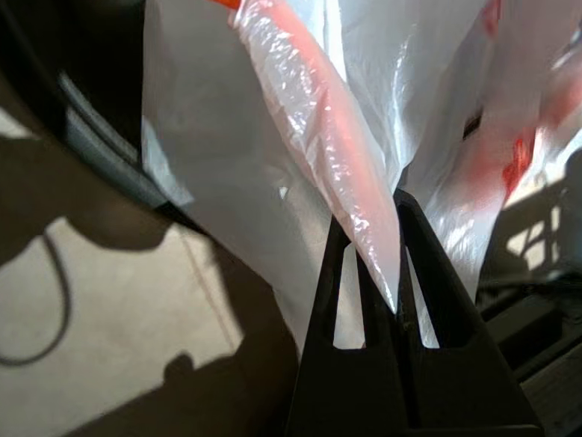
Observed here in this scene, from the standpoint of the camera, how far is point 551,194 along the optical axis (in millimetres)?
614

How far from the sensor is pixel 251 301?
0.54 m

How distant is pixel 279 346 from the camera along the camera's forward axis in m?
0.56

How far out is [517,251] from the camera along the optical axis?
61.3 centimetres
